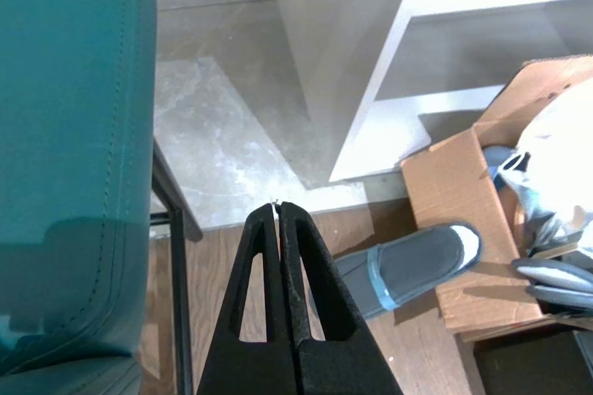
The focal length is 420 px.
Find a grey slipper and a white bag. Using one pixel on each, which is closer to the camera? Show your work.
Grey slipper: pixel (407, 265), depth ≈ 62.4 cm
White bag: pixel (590, 164), depth ≈ 55.5 cm
Depths: 55.5 < 62.4
Closer: white bag
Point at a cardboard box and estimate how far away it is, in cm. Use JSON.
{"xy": [454, 209], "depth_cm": 62.4}
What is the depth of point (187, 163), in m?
0.88
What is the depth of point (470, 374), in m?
0.69
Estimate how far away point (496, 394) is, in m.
0.66
